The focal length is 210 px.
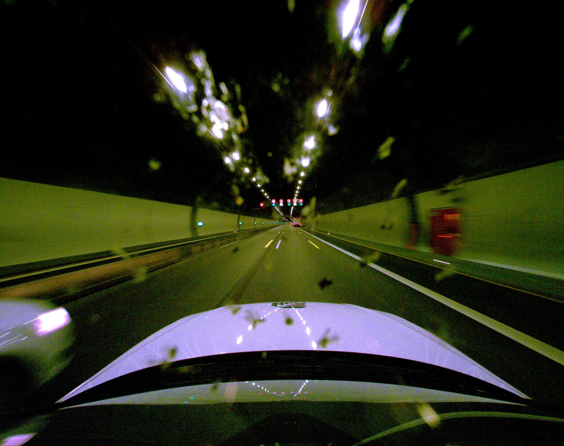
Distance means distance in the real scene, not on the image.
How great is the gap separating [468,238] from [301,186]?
1048 inches

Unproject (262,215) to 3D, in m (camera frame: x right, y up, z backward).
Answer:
(-8.31, 2.09, -74.68)

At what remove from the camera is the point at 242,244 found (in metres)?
15.0

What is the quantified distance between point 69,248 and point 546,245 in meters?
17.0

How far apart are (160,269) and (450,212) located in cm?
1162

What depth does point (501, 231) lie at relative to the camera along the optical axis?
6937 mm

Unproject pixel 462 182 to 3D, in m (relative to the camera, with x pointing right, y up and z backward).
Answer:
(6.93, 1.54, -8.29)

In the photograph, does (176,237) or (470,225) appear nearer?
(470,225)

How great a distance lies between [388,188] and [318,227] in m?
34.0

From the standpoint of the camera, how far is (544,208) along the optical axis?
5841 mm

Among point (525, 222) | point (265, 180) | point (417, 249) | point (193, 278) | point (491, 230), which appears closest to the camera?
point (193, 278)

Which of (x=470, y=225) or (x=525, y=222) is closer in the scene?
(x=525, y=222)

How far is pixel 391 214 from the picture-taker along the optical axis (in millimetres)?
14305

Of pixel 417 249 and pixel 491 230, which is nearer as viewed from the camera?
pixel 491 230

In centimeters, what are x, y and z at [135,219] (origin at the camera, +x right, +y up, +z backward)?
(-964, 14, -1348)

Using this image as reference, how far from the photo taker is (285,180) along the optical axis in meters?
33.5

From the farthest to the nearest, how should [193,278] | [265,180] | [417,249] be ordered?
[265,180]
[417,249]
[193,278]

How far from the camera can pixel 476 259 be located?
7.60m

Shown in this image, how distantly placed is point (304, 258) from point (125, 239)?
35.6 feet

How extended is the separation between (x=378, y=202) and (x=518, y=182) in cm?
948

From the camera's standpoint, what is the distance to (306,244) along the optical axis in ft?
49.2

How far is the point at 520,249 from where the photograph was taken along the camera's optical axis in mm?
6325

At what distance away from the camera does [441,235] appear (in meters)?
9.79
